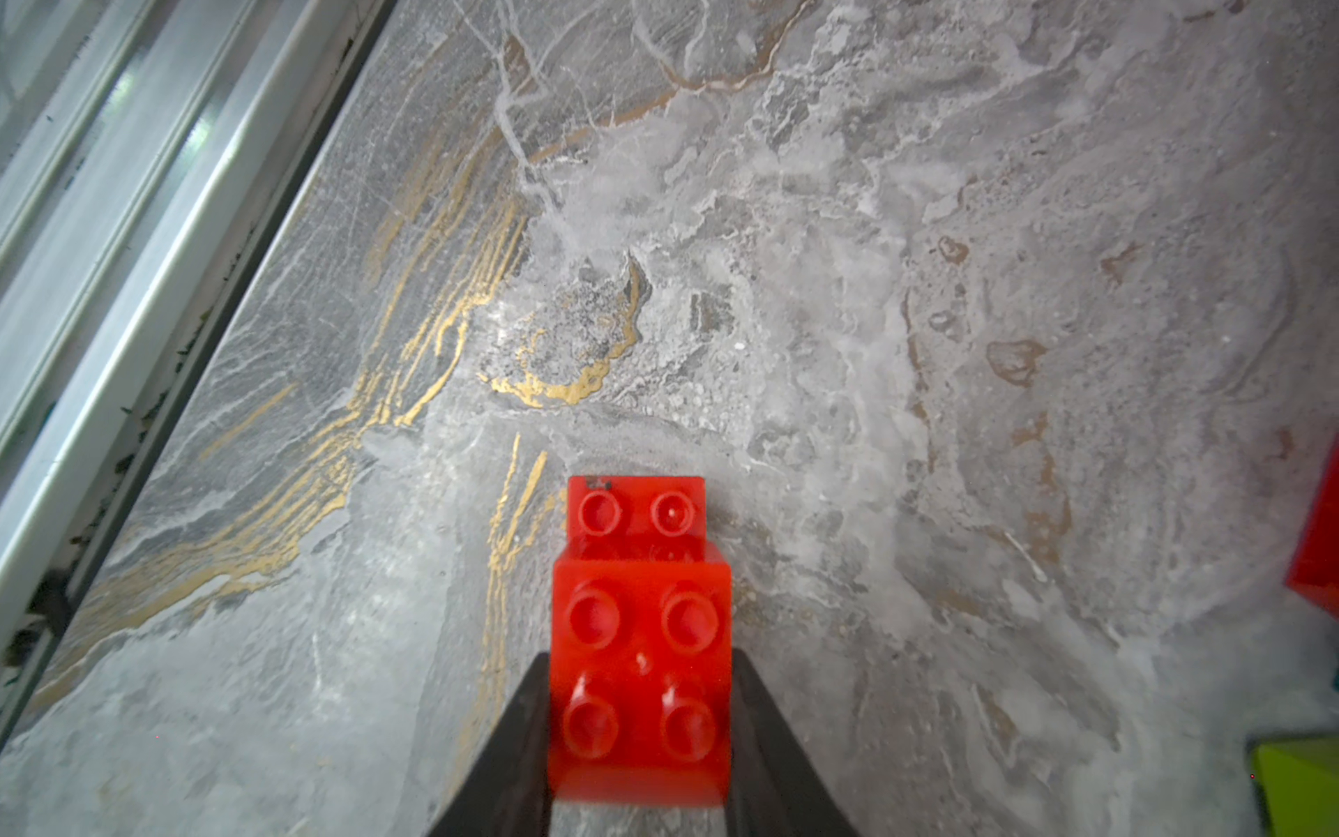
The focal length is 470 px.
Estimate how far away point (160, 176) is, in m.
0.136
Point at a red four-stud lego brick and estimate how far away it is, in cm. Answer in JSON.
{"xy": [639, 660], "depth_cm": 8.0}
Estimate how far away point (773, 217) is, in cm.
13.4
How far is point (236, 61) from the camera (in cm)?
14.2
